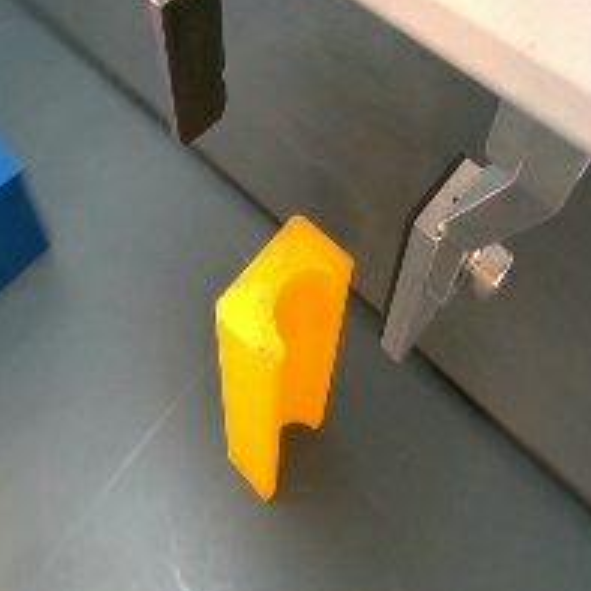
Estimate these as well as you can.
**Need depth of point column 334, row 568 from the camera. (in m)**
Approximately 0.224 m.

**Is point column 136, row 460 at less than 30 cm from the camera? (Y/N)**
Y

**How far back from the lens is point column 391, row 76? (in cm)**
Its depth is about 27.3 cm.

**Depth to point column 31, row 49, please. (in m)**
Around 0.393 m.

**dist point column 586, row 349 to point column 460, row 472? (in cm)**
I get 7.6 cm.

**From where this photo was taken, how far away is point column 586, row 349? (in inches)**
Around 9.3 in.

